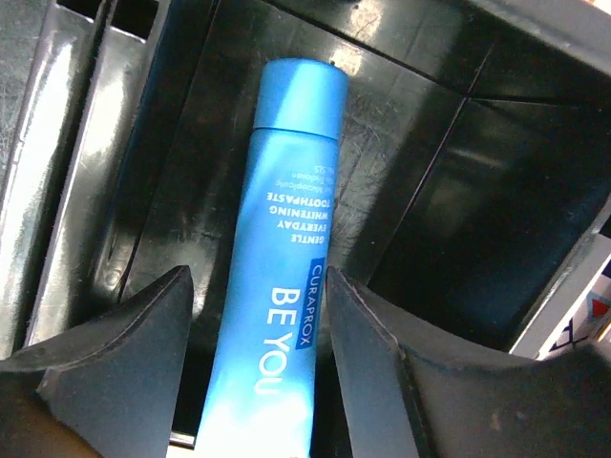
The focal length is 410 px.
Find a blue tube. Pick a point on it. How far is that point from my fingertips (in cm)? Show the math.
Where the fingertips would meet: pixel (246, 276), depth ≈ 14.9 cm
Blue tube: pixel (257, 412), depth ≈ 13.6 cm
Forward = object depth - fingertip depth = 13.6 - 14.9 = -1.3 cm
Right of the fingertips ≈ 0.4 cm
Down from the fingertips ≈ 4.4 cm
Total distance = √(forward² + right² + down²) = √((-1.3)² + 0.4² + 4.4²) = 4.6 cm
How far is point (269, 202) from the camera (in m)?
0.132
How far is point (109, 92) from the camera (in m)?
0.076
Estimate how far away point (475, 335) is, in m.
0.118
